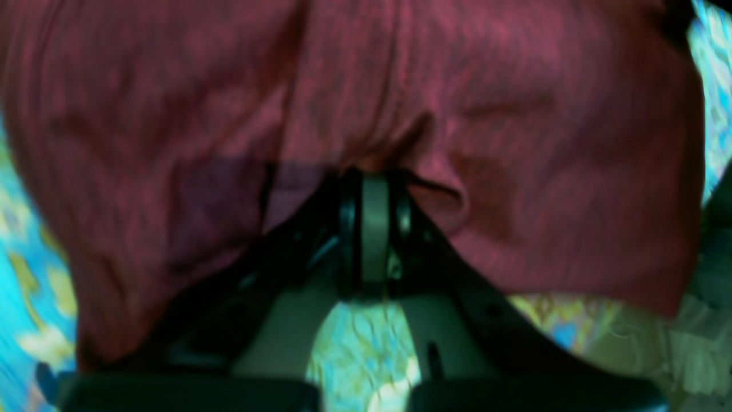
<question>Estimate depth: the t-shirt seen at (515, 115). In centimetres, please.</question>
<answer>Around 13.9 cm</answer>
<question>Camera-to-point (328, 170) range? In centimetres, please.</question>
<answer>Around 11.2 cm</answer>
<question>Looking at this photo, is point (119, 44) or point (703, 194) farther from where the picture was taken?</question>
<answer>Point (703, 194)</answer>
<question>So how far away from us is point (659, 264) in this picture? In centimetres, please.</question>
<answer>Around 18.2 cm</answer>
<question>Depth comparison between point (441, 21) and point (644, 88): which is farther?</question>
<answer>Point (644, 88)</answer>
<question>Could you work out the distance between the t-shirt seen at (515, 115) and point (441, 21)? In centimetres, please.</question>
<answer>Around 5.2 cm</answer>
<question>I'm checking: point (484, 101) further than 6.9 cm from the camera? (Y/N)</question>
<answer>Y</answer>
